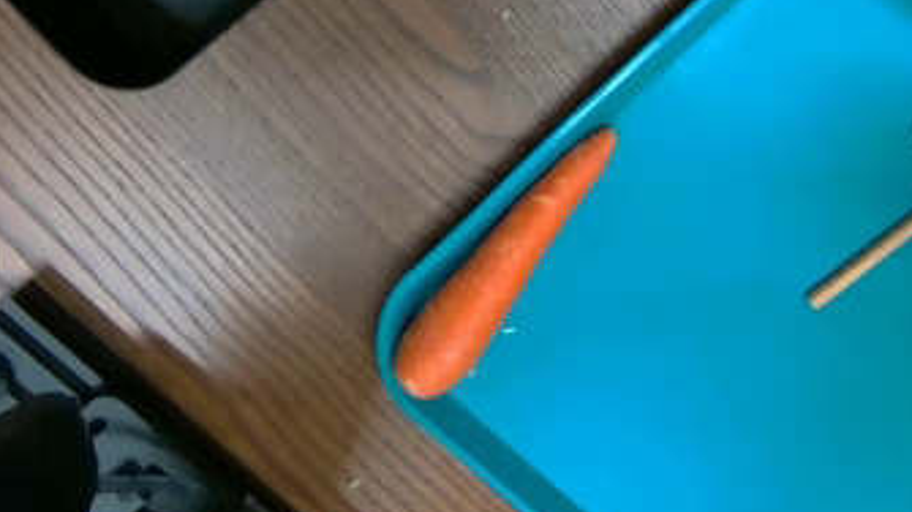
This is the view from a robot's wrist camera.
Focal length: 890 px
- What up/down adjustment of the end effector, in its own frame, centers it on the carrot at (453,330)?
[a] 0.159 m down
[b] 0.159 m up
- a
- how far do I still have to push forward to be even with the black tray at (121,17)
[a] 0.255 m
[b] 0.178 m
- a
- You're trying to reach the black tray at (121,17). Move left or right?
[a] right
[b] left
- b
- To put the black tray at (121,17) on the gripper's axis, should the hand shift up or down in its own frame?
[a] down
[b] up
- a
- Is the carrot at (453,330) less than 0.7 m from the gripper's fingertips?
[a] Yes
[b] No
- a
